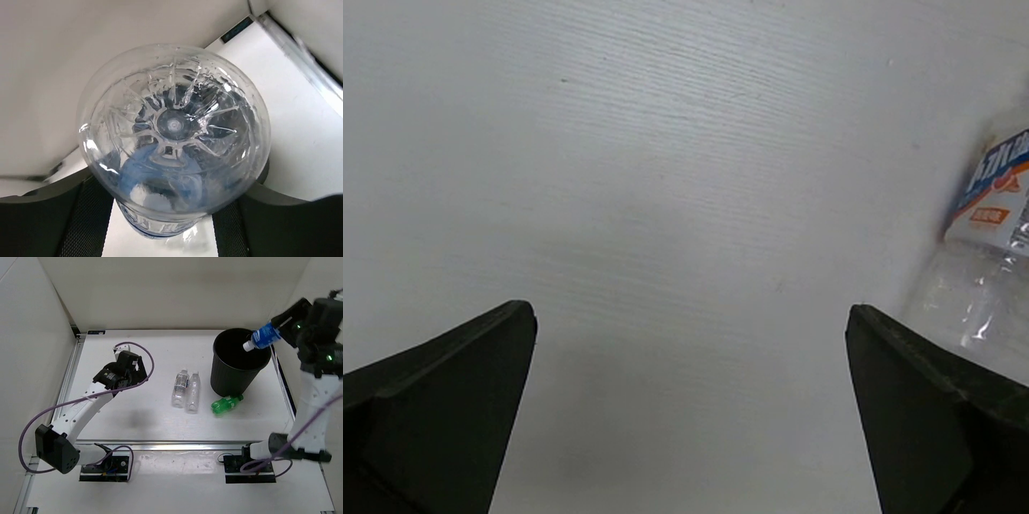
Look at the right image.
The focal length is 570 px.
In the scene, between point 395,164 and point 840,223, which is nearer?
point 395,164

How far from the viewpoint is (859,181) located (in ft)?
1.10

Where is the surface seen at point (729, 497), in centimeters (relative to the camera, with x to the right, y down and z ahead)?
(2.7, 14.8, 34.7)

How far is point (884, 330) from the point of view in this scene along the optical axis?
0.389 ft

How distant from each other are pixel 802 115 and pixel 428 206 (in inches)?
8.46

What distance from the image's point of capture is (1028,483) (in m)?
0.06

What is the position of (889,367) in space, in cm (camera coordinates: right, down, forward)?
(4.1, 2.2, 11.2)

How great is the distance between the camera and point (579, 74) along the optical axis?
12.21 inches

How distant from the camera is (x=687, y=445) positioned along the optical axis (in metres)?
0.34

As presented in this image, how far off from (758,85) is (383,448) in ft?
0.92

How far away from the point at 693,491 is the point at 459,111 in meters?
0.26

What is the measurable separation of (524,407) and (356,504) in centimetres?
25.5

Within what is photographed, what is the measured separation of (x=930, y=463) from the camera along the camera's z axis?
9.1 cm

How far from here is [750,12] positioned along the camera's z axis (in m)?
0.32

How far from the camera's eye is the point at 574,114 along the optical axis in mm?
312

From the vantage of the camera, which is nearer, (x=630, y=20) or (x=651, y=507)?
(x=630, y=20)

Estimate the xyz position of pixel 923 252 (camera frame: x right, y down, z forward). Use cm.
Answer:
(14.8, -0.2, 34.5)

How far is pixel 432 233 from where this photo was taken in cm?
31.1

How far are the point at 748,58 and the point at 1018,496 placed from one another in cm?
29.1

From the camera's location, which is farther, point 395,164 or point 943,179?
point 943,179

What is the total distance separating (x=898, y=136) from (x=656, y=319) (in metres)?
0.18
